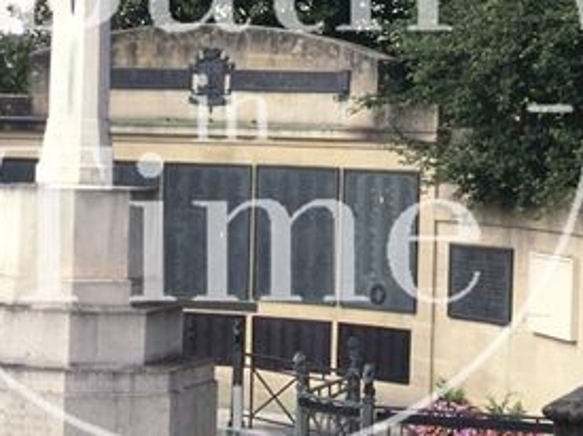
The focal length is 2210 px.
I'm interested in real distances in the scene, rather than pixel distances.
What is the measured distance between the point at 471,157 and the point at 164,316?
4392 mm

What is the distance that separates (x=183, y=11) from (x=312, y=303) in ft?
21.7

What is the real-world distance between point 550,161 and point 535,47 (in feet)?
3.58

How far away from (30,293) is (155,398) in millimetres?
1327

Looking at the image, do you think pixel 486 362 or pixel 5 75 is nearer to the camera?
pixel 486 362

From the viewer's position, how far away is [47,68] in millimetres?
24638

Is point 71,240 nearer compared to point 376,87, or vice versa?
point 71,240

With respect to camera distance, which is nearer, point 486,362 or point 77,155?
point 77,155

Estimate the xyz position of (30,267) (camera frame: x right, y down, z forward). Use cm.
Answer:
(-209, 40, 1768)

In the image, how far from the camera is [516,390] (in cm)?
2108

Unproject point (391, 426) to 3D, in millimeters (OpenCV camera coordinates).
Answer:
(799, 1675, 17826)

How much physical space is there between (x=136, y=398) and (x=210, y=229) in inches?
272

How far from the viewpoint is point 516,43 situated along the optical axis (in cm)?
2086

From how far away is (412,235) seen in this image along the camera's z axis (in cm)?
2296

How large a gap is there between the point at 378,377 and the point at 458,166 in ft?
10.0

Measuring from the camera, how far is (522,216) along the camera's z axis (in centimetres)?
2116

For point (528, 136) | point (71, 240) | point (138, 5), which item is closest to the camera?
point (71, 240)

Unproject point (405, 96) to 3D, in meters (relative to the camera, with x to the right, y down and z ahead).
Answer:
(1.19, -1.27, 22.95)

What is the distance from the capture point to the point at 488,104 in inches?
841

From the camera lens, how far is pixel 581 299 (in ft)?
65.6

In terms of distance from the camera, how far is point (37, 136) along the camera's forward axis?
24633mm

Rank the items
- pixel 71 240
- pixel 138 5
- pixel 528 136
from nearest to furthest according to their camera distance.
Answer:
pixel 71 240, pixel 528 136, pixel 138 5

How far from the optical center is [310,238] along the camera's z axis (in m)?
23.8
